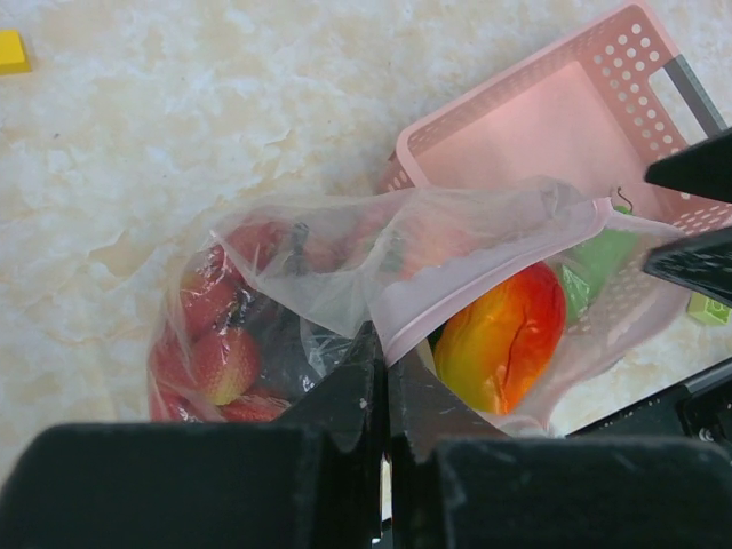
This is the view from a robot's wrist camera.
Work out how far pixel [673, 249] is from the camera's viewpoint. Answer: about 231 millimetres
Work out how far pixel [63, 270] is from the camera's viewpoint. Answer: about 341 millimetres
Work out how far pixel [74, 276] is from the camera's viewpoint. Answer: about 342 millimetres
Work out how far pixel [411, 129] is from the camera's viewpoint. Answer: about 337 millimetres
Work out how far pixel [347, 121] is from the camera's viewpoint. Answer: about 417 millimetres
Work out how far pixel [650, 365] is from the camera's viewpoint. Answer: about 463 millimetres
